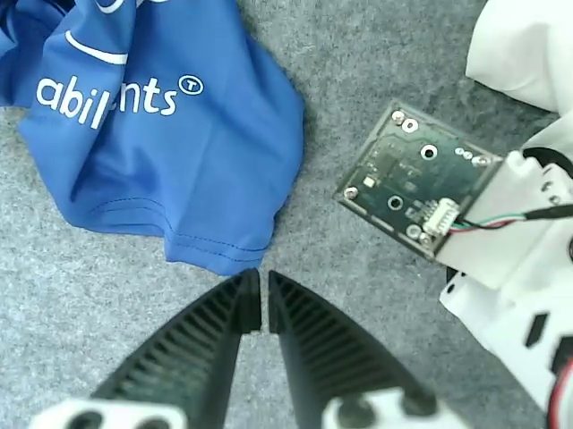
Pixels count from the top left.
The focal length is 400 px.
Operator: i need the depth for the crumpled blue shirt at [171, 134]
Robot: 7.7 inches
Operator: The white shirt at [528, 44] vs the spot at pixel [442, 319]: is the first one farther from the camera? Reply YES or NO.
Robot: NO
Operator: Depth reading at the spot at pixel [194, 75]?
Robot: 7.9 inches
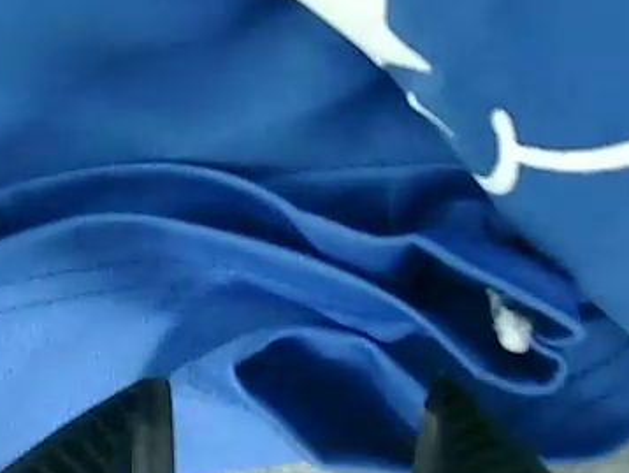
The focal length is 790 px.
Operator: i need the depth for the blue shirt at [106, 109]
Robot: 4.7 inches
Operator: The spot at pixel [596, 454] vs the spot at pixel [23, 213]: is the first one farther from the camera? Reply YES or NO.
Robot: YES
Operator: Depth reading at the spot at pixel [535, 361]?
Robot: 5.3 inches
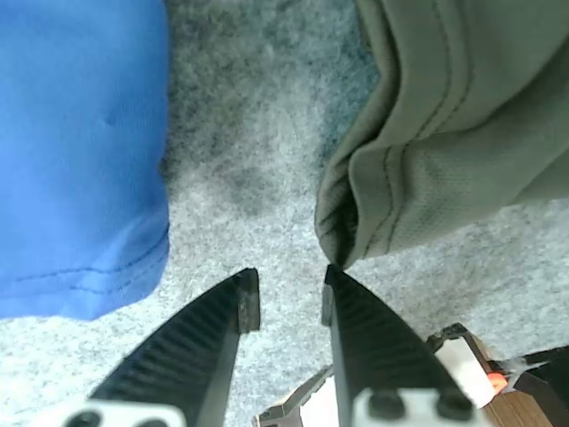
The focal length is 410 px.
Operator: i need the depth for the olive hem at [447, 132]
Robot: 4.8 inches
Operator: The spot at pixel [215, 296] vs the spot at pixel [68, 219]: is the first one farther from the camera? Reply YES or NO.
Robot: YES
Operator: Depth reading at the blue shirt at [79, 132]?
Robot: 2.8 inches
